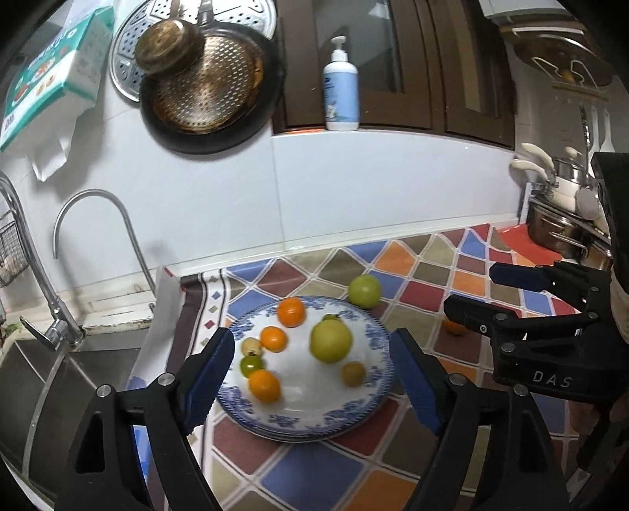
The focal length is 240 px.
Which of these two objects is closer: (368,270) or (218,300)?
(218,300)

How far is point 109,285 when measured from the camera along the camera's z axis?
371mm

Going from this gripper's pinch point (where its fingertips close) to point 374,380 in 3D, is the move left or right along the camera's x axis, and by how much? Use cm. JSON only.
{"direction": "right", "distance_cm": 6.6}

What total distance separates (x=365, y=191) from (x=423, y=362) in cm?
38.2

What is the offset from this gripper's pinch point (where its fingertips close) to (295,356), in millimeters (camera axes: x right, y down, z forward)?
(-20, 73, 147)

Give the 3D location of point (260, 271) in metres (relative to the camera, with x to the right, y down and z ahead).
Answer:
(-0.089, 0.007, 0.407)

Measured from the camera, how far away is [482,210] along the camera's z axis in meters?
0.505

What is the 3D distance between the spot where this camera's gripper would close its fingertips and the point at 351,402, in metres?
0.134

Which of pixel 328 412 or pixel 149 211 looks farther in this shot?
pixel 149 211

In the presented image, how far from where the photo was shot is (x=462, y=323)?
0.118m

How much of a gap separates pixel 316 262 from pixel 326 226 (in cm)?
6.9

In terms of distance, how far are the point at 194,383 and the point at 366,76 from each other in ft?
1.819

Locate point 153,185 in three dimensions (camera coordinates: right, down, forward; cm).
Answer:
(-26.2, -13.6, 32.1)

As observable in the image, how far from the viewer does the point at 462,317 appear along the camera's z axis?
0.385ft

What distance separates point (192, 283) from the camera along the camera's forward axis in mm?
390

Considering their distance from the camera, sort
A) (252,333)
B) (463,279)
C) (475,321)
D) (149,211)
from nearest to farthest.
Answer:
(475,321), (252,333), (149,211), (463,279)

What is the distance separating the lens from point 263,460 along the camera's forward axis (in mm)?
166

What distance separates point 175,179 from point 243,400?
1.108 feet

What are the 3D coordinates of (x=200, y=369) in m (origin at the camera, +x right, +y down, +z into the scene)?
(-0.042, 0.038, 0.078)

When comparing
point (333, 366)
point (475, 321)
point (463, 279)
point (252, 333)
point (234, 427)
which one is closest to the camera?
point (475, 321)

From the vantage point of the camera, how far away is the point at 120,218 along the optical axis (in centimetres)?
32.7

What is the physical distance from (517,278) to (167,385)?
225mm

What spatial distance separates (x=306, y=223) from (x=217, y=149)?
0.199m

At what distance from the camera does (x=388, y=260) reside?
44.3 cm

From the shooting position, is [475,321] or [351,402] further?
[351,402]

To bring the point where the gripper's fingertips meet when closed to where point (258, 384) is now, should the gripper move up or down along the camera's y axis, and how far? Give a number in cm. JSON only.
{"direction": "down", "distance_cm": 8.1}

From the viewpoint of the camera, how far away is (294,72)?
339 mm
